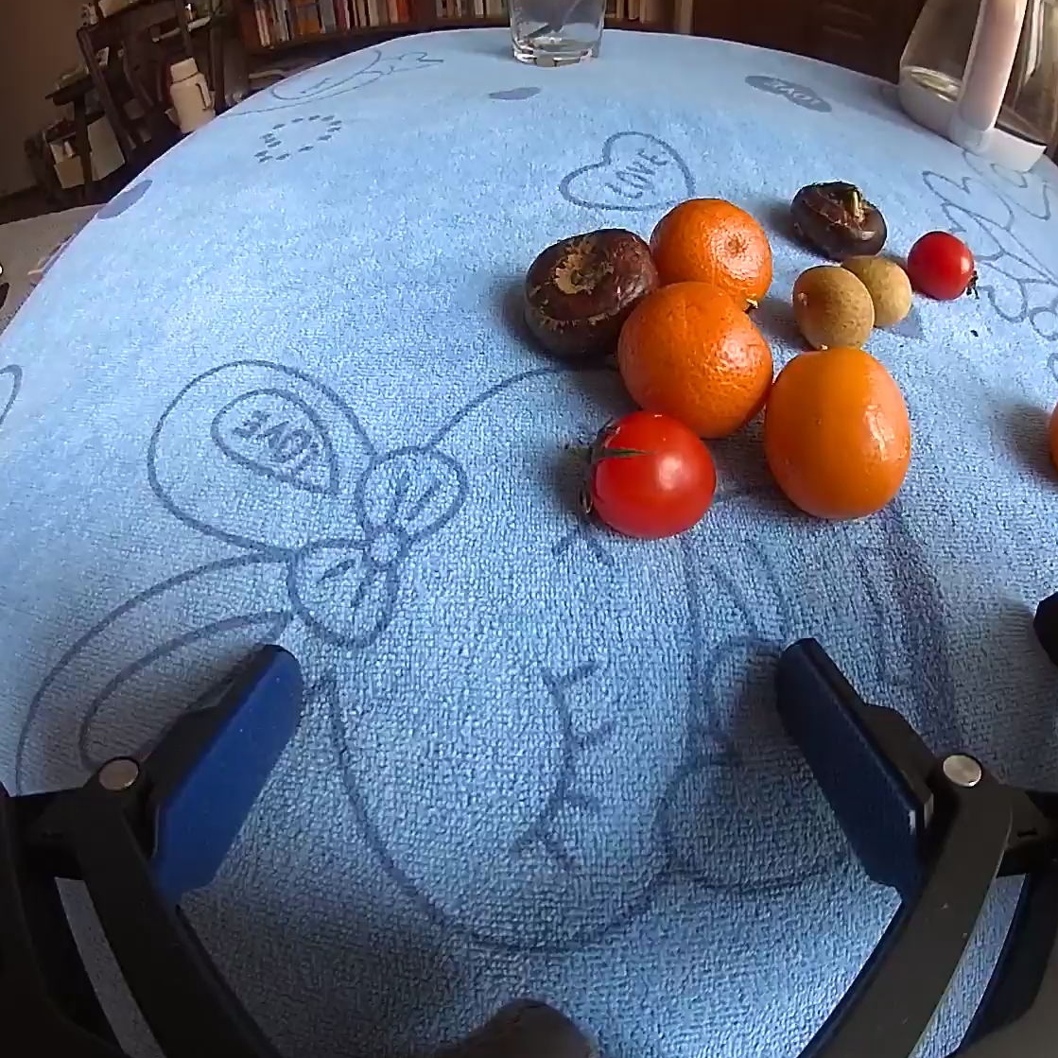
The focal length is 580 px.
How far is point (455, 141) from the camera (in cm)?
25.2
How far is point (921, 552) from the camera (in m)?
0.12
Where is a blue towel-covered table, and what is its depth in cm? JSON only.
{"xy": [262, 286], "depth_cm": 18.7}
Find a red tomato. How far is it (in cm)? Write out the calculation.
Pixel: (651, 475)
Opposite edges: (642, 538), (666, 416)
Size in pixels = √((666 − 642)² + (538 − 416)²) = 124 px
Actual size ≈ 2.6 cm
Depth = focal length × actual size / size in pixels = 580 × 2.6 / 124 = 12.2 cm
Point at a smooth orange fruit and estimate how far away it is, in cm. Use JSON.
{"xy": [836, 432], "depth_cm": 11.4}
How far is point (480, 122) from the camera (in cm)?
26.5
